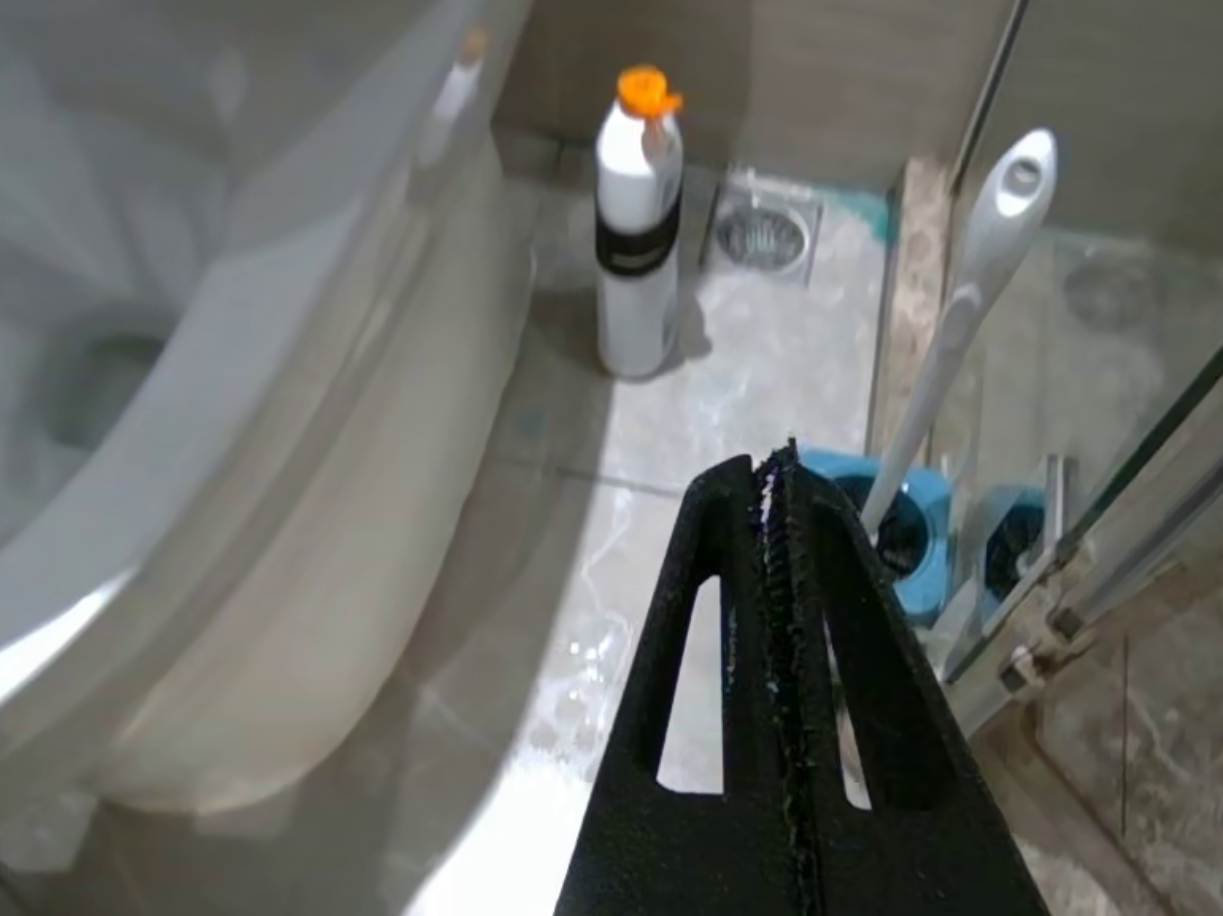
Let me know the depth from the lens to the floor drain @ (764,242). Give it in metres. It's about 0.945 metres away.
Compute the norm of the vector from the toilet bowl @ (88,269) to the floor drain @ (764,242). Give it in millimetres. approx 570 millimetres
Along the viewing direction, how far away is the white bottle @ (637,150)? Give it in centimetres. That's 66.1 centimetres.
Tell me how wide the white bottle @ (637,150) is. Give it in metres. About 0.058 metres, judging by the image.
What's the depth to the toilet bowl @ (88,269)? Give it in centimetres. Somewhere near 58.1 centimetres.
